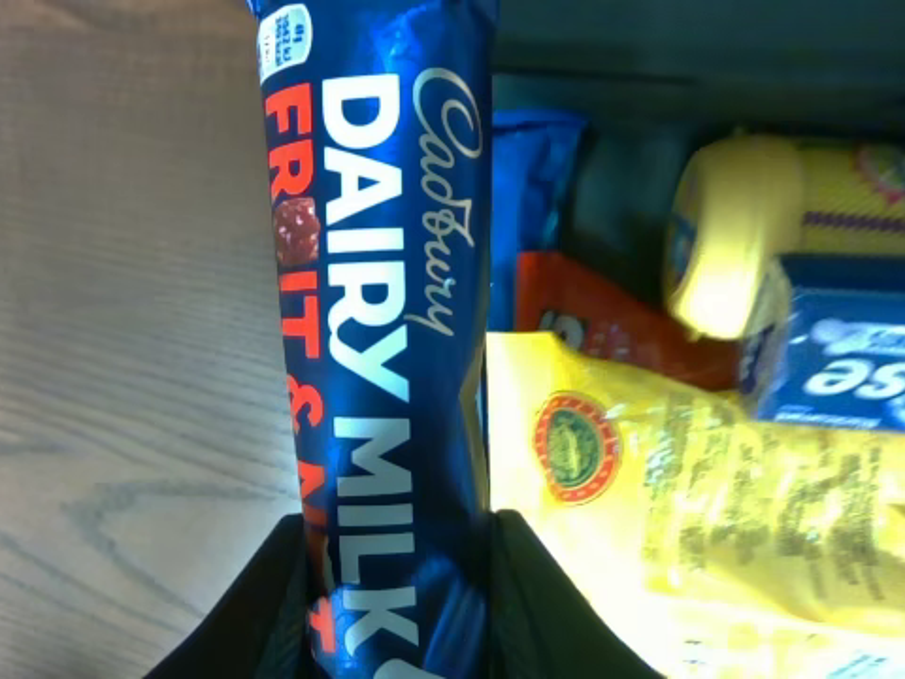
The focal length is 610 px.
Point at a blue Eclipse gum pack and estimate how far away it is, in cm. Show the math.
Pixel: (872, 347)
Opposite edges: (869, 428), (873, 258)
Size in the image = √((873 - 869)² + (428 - 258)²) = 170 px
Physical size ≈ 3.7 cm
Depth = focal length × physical size / size in the image = 610 × 3.7 / 170 = 13.3 cm
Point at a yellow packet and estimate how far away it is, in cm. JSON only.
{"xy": [770, 547], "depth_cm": 15.1}
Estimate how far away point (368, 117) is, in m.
0.07
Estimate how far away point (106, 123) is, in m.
0.25
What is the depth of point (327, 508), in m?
0.08
